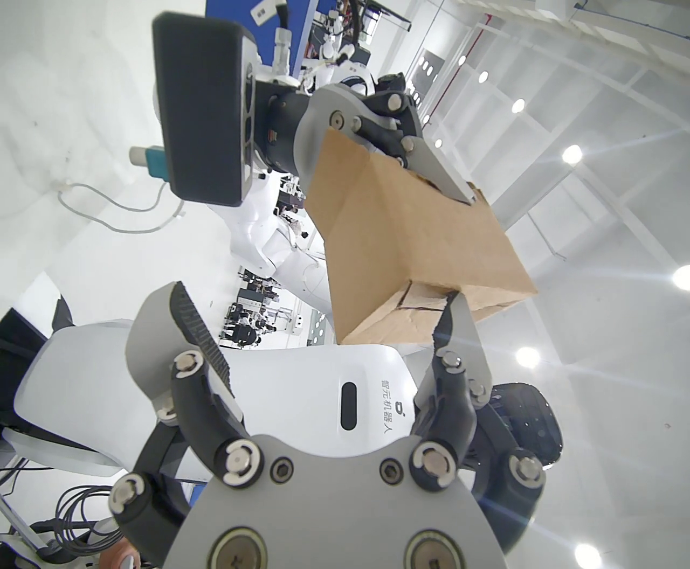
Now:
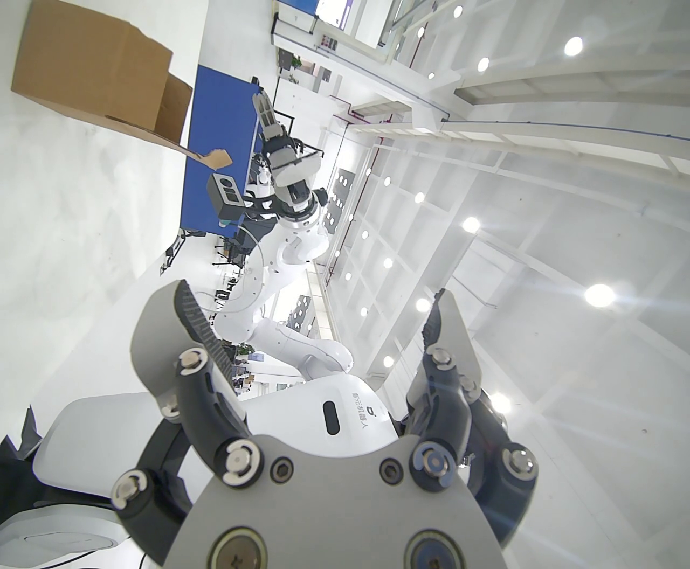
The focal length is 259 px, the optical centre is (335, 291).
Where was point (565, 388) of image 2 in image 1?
[606, 365]
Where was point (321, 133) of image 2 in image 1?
[412, 0]
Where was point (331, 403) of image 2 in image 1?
[352, 385]
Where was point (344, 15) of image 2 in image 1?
out of view
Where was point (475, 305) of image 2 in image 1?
[542, 252]
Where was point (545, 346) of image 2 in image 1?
[603, 317]
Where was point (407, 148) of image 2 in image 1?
[519, 35]
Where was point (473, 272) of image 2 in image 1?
[554, 215]
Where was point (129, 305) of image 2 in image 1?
hidden
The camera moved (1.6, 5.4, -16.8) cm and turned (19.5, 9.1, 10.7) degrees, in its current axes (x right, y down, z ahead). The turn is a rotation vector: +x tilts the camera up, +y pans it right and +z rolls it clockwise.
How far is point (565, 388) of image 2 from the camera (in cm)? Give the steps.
Same point in image 1: (606, 365)
Lens distortion: too large to triangulate
Depth ≈ 324.9 cm
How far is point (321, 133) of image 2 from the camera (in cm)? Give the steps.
Same point in image 1: (412, 0)
Lens distortion: too large to triangulate
Depth ≈ 776.6 cm
